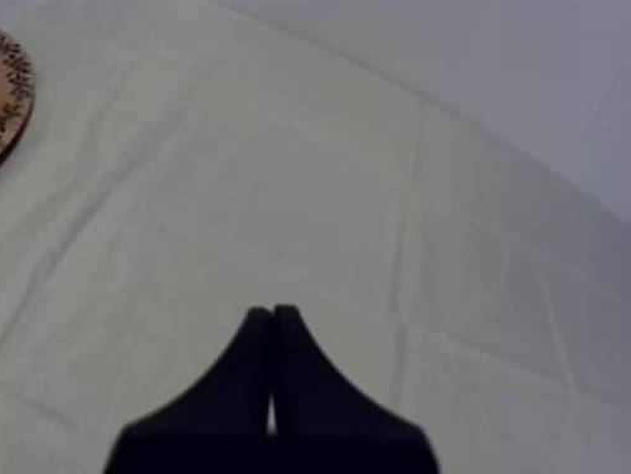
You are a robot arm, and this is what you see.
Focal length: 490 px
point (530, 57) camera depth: 0.548 m
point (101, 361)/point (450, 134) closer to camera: Point (101, 361)
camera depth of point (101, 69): 0.442 m
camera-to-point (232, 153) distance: 0.416 m
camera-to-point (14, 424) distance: 0.213 m
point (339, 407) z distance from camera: 0.066 m
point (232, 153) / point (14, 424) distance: 0.282 m
